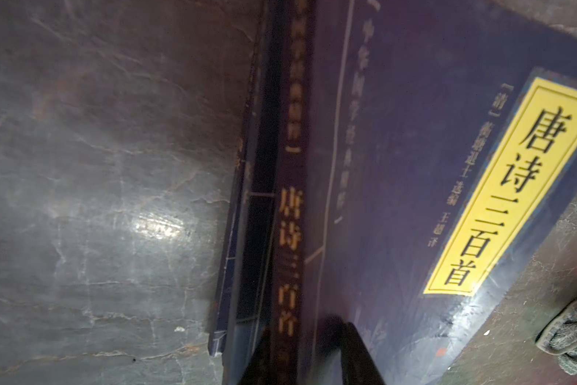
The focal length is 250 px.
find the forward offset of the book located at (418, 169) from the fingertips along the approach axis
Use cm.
1.9 centimeters.
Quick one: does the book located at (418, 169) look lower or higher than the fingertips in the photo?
Higher.
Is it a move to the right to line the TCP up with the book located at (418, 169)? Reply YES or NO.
YES
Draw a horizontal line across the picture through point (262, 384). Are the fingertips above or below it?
Above.
